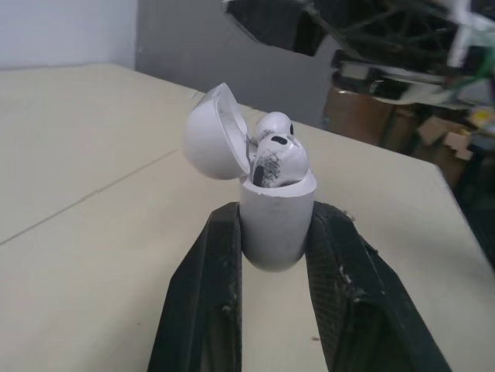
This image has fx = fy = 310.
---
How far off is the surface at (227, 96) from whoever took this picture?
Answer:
0.086m
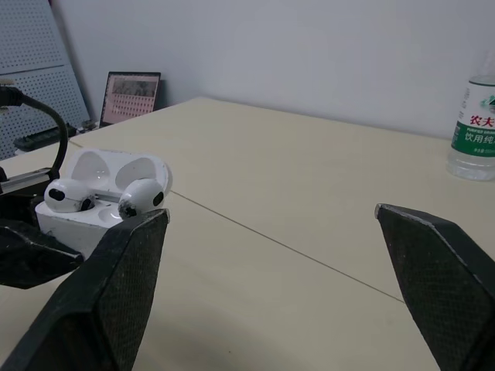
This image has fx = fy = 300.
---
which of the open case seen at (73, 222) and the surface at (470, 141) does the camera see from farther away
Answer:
the surface at (470, 141)
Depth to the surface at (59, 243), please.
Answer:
0.134m
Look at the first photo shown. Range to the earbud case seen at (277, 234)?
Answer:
0.077m
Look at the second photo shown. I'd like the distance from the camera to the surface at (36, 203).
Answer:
0.154m
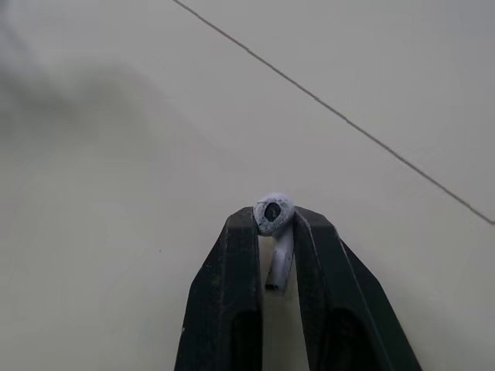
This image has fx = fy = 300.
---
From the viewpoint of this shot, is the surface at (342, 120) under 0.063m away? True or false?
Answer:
false
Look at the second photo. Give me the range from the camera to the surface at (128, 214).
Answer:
0.128m
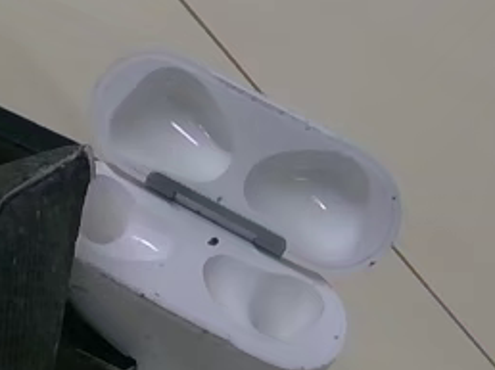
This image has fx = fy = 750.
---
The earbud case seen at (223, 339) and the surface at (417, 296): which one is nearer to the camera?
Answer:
the earbud case seen at (223, 339)
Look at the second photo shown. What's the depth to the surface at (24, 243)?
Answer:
0.130m
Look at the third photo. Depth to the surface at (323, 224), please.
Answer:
0.080m
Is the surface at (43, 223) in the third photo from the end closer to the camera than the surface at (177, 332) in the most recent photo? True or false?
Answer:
false
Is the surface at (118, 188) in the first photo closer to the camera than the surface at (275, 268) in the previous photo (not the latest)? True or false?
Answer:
false
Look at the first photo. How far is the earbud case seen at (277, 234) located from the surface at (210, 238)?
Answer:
0.017m
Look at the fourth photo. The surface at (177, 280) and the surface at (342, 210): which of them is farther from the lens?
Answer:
the surface at (342, 210)
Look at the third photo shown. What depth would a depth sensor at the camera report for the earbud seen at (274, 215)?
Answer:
0.092m
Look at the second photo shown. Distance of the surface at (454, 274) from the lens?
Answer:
0.065m
